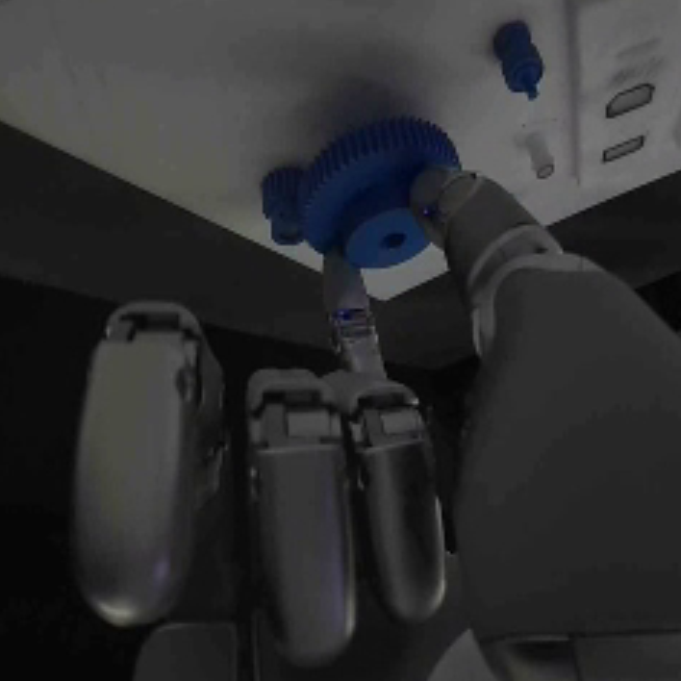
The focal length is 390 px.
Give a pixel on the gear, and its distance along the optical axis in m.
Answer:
(359, 191), 0.136 m

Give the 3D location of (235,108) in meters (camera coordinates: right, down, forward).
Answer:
(-0.037, -0.059, 0.119)

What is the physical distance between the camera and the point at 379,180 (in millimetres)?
134

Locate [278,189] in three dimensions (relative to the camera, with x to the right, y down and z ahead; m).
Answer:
(-0.026, -0.047, 0.150)

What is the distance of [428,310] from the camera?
35.7 centimetres

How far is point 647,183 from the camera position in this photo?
20.6 cm

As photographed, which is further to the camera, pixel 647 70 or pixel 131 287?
pixel 131 287

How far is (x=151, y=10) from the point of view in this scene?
0.274ft

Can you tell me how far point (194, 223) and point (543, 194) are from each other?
0.192 m

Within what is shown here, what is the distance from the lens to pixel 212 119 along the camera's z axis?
0.399 ft

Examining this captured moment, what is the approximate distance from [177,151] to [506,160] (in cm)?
14.5

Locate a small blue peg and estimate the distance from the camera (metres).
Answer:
(517,64), 0.102 metres

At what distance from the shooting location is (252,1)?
8.8cm

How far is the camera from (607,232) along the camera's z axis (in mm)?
276

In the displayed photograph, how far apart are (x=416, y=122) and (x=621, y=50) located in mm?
81

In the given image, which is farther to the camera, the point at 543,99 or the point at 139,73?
the point at 543,99

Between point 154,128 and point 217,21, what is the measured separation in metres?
0.040

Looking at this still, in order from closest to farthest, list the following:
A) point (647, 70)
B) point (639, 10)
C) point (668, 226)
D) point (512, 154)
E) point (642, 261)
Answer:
point (639, 10) < point (647, 70) < point (512, 154) < point (668, 226) < point (642, 261)

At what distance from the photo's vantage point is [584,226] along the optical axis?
25.5cm
